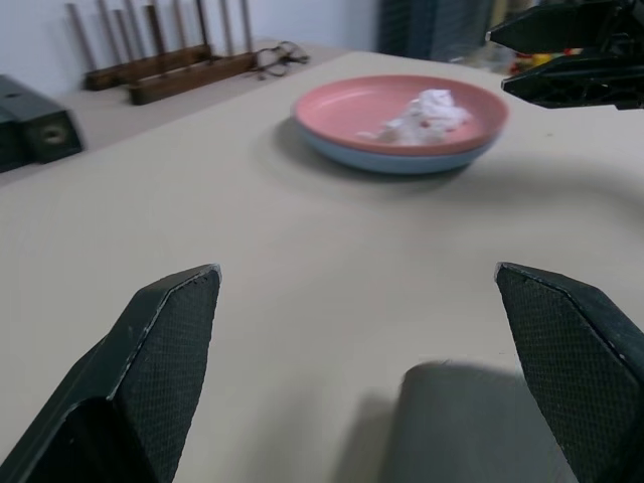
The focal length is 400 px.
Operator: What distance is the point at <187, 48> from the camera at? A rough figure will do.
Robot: Depth: 62 centimeters.
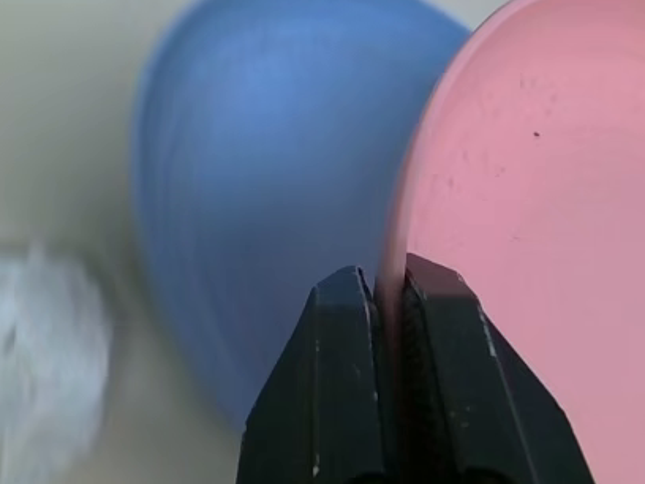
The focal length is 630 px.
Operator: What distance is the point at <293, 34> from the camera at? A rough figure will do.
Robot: Depth: 22 centimeters.
